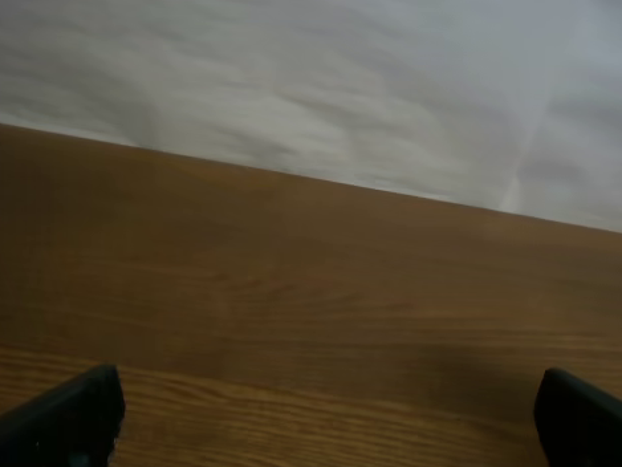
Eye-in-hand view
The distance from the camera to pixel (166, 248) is 43 centimetres.
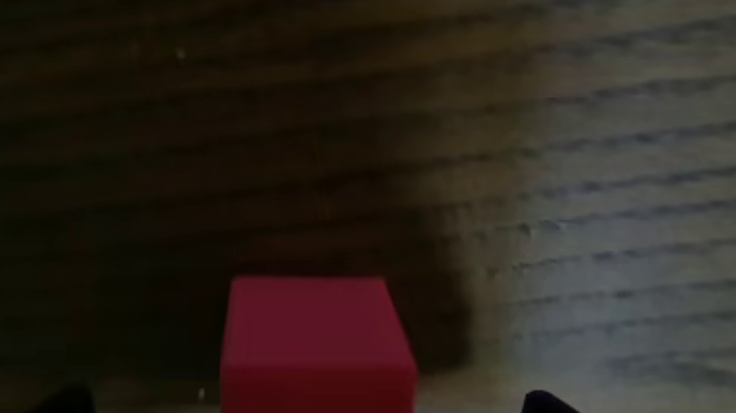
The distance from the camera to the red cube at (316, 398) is 8 centimetres.
